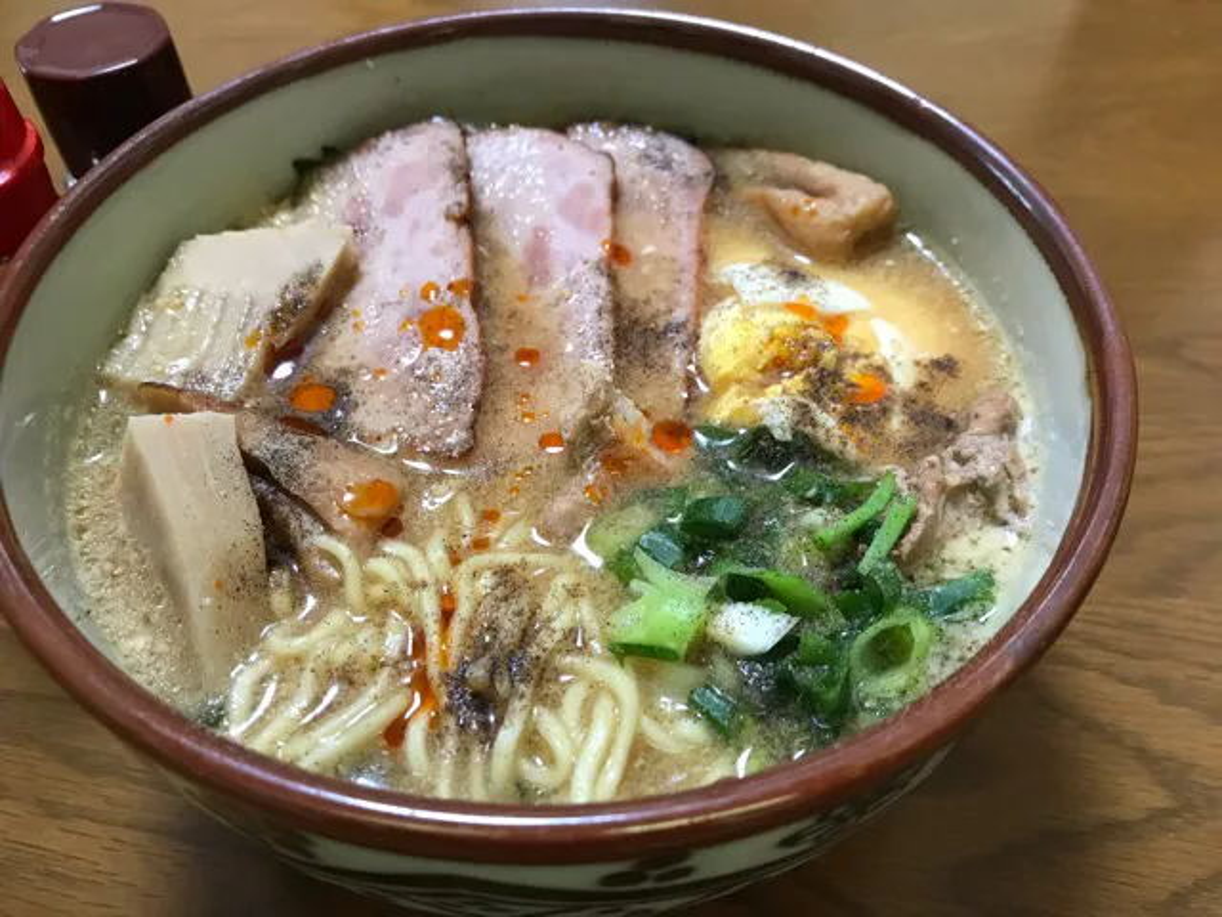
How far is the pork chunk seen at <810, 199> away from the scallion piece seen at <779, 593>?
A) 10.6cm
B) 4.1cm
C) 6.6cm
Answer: A
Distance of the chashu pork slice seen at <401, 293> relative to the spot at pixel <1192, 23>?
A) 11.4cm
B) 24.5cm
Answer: B
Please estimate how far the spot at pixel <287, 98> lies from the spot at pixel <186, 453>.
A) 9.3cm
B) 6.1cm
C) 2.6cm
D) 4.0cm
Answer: A
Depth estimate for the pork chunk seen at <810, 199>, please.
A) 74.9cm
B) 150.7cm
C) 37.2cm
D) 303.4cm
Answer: C
